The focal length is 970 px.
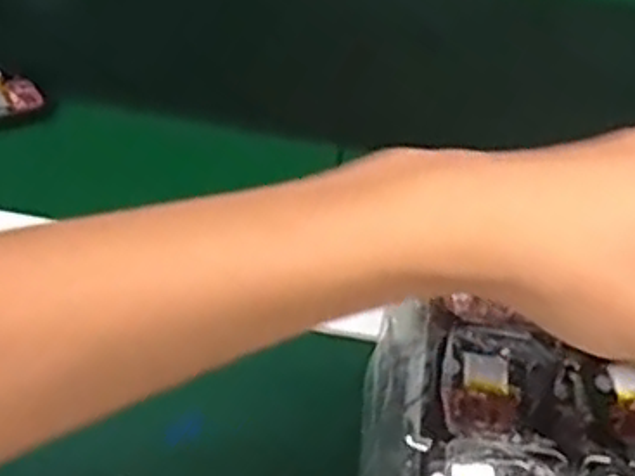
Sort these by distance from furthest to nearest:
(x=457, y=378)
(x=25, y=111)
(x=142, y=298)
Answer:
1. (x=25, y=111)
2. (x=457, y=378)
3. (x=142, y=298)

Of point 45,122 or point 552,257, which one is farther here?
point 45,122

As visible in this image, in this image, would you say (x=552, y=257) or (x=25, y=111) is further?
(x=25, y=111)

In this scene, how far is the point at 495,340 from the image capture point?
0.390m

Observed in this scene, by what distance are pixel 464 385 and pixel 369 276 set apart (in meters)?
0.118

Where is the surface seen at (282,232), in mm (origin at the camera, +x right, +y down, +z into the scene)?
(-10, -1, 278)

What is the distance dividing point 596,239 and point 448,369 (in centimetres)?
10.8

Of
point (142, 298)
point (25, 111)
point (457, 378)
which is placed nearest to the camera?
point (142, 298)

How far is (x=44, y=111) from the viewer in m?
0.570

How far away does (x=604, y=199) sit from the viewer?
11.32 inches

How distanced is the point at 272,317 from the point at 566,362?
0.153 m

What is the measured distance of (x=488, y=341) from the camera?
0.389 meters

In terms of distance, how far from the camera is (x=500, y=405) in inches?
14.82

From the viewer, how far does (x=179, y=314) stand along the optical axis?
0.270 metres

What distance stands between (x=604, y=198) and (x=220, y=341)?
0.398 ft

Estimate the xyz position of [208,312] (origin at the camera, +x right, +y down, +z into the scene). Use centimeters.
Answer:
(-3.0, 2.1, 27.2)

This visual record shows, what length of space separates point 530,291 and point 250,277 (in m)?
0.087

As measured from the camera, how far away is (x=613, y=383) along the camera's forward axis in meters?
0.370

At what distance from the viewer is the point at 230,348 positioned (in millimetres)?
285

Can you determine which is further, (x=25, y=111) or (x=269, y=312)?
(x=25, y=111)

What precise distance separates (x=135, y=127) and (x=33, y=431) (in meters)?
0.339

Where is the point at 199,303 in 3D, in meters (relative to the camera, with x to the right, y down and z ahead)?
(-0.033, 0.018, 0.271)

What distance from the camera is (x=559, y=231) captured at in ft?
0.942
